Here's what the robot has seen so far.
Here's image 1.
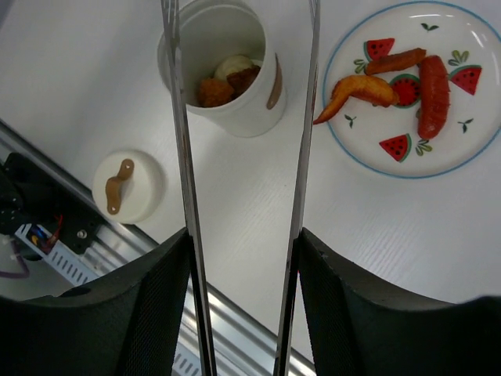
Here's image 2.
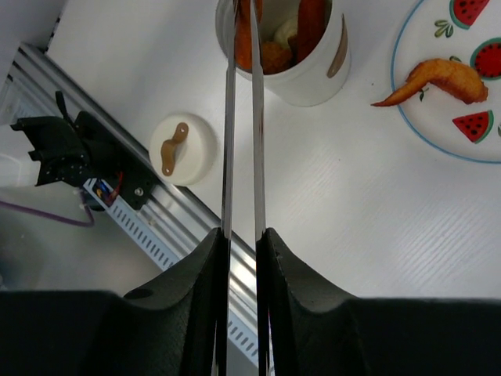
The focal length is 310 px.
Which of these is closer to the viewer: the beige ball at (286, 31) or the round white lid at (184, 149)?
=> It's the beige ball.
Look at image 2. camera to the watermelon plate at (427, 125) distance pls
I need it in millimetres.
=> It's about 337 millimeters away.
